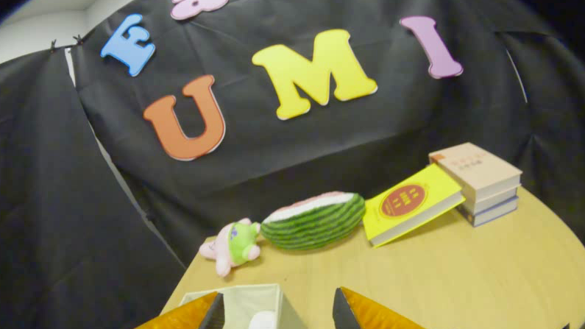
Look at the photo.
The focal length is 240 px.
pixel of the watermelon-slice cushion:
314,221
depth of the yellow book (inches):
21.6
